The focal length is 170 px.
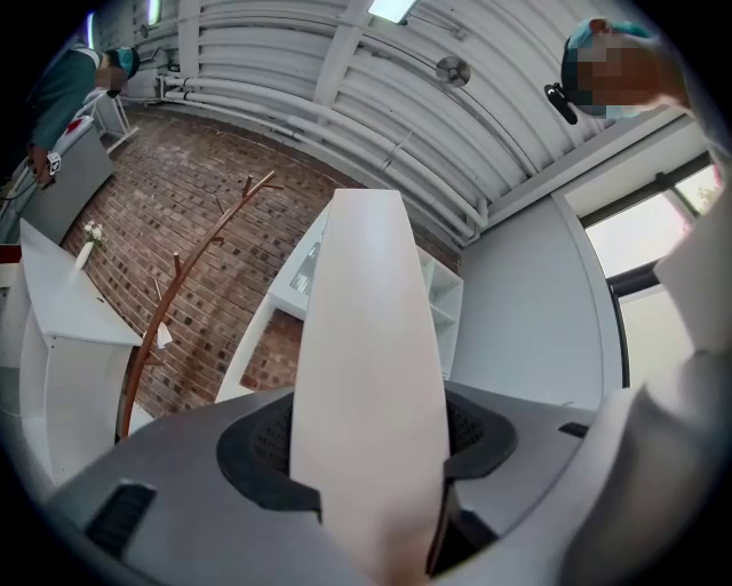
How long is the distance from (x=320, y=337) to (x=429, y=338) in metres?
0.046

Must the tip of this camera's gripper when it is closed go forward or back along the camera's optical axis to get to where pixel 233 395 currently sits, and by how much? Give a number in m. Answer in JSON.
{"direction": "forward", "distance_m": 0.499}

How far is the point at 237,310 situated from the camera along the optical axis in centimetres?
80.1

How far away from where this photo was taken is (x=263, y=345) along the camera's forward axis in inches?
32.02

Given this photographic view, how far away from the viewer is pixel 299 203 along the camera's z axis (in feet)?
3.657

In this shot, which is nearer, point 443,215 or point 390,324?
point 390,324

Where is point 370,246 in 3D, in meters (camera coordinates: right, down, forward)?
(0.001, -0.027, 0.097)

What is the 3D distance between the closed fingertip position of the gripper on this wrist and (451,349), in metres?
0.980

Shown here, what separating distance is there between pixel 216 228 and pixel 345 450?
0.772 meters

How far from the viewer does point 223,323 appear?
0.754 metres

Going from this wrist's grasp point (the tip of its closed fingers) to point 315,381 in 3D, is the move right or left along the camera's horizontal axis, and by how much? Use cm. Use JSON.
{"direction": "left", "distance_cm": 2.8}

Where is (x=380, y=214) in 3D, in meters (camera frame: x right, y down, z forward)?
(0.008, -0.052, 0.109)

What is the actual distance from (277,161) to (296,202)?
1.584 feet

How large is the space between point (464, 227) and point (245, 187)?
5.253 ft

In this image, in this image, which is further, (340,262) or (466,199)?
(466,199)

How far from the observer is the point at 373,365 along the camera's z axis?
6.3 cm

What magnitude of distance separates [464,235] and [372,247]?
168.3cm

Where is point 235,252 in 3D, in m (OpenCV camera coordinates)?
(-0.785, -0.243, 0.860)

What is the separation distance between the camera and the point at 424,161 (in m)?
1.353

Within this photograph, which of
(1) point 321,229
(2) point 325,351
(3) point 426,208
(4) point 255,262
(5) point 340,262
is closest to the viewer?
(2) point 325,351

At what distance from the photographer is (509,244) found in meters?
1.218

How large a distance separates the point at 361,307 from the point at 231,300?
3.389ft

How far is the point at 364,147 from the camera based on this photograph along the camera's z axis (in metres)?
1.156

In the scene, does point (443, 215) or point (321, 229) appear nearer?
point (321, 229)

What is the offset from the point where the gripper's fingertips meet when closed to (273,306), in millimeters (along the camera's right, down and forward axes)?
(-467, 8, 672)

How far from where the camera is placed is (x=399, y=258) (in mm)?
94

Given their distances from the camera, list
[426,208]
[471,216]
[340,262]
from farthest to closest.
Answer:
[426,208]
[471,216]
[340,262]
